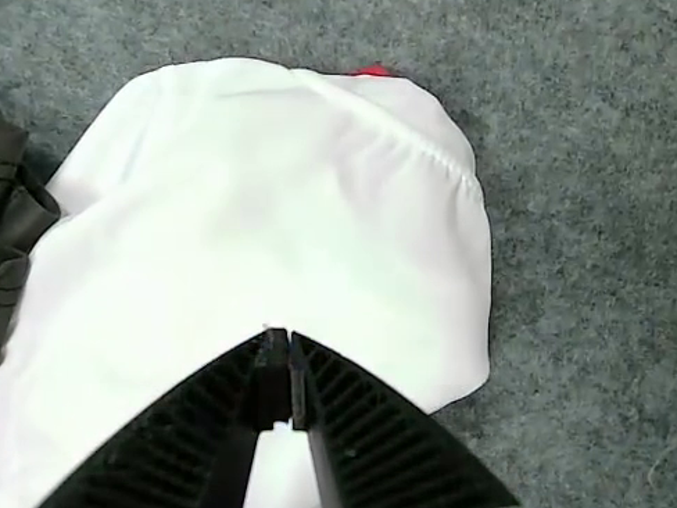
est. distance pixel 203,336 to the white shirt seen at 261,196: 2.0in.
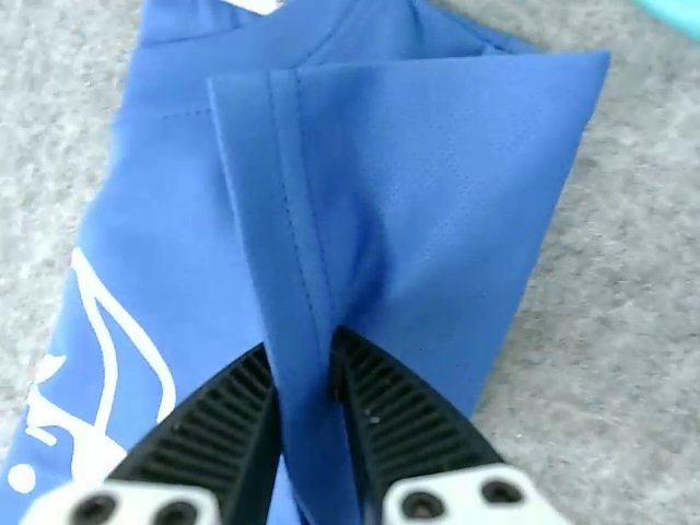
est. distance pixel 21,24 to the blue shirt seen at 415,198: 6.6in.
